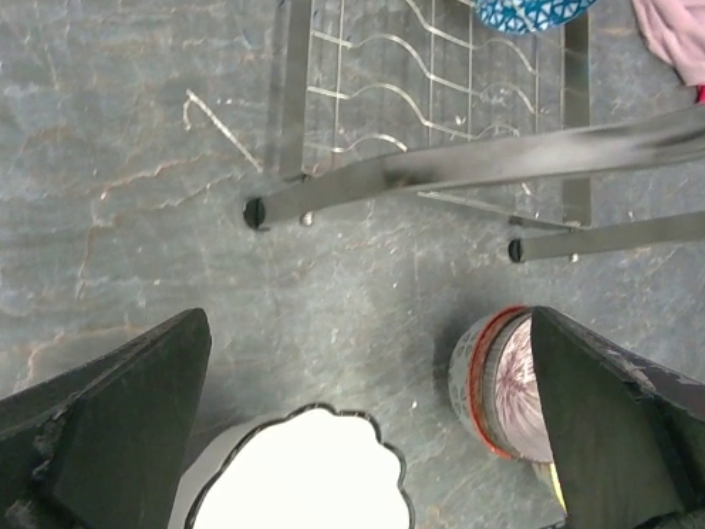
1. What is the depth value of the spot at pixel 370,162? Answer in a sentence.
Along the camera's viewing axis, the spot at pixel 370,162 is 270 mm out.
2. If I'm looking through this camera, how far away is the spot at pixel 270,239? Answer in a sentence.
From the lens, the spot at pixel 270,239 is about 383 mm away.
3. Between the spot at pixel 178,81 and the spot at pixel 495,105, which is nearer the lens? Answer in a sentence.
Comparing how far the spot at pixel 495,105 and the spot at pixel 178,81 are from the camera, the nearer is the spot at pixel 178,81.
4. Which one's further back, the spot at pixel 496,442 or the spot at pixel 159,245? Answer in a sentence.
Measured from the camera, the farther of the spot at pixel 496,442 and the spot at pixel 159,245 is the spot at pixel 496,442.
